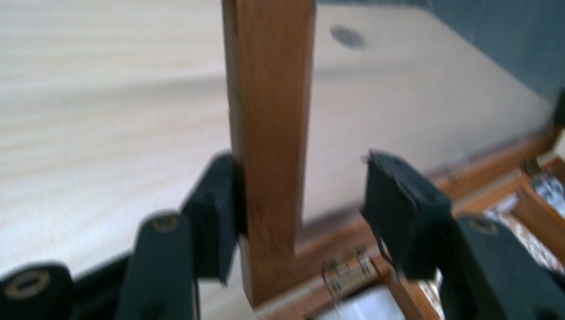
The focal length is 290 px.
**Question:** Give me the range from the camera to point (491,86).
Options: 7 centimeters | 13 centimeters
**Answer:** 13 centimeters

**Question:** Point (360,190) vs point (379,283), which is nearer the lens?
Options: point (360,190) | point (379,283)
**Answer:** point (360,190)

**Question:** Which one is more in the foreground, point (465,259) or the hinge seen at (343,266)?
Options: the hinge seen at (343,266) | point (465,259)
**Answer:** point (465,259)

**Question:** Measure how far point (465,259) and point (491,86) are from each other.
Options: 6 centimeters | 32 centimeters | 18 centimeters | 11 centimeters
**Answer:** 11 centimeters

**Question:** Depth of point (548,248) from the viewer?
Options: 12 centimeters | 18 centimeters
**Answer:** 18 centimeters

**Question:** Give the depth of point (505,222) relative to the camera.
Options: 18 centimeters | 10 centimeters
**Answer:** 18 centimeters

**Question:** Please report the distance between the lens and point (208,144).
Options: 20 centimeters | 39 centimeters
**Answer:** 20 centimeters

